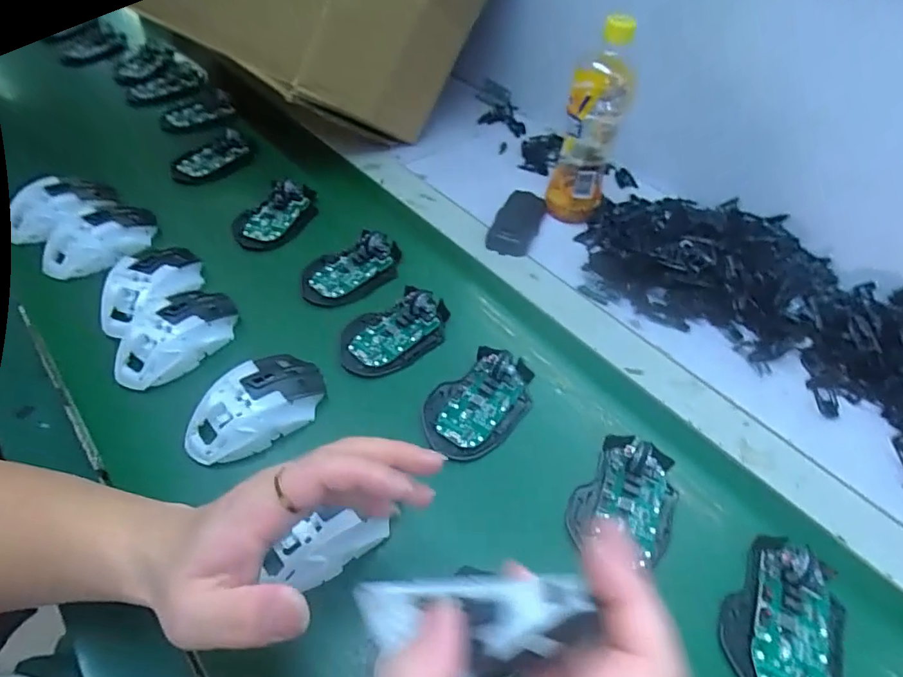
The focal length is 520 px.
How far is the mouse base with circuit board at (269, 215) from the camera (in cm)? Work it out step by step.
Edges: (242, 247), (308, 187)
Actual span: about 10.6 cm
Span in pixels = sqrt((308 - 242)^2 + (247 - 187)^2) = 89 px
Depth = focal length * actual span / span in pixels = 520 * 10.6 / 89 = 61.9 cm
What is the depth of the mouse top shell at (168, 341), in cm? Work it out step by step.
Edges: (117, 383), (230, 298)
Actual span: about 12.9 cm
Span in pixels = sqrt((230 - 117)^2 + (383 - 298)^2) = 141 px
Depth = focal length * actual span / span in pixels = 520 * 12.9 / 141 = 47.6 cm
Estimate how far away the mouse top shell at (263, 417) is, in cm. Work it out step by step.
Edges: (184, 449), (319, 369)
Actual span: about 13.0 cm
Span in pixels = sqrt((319 - 184)^2 + (449 - 369)^2) = 157 px
Depth = focal length * actual span / span in pixels = 520 * 13.0 / 157 = 43.1 cm
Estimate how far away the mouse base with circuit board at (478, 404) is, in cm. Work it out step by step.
Edges: (430, 447), (524, 361)
Actual span: about 11.3 cm
Span in pixels = sqrt((524 - 430)^2 + (447 - 361)^2) = 127 px
Depth = focal length * actual span / span in pixels = 520 * 11.3 / 127 = 46.3 cm
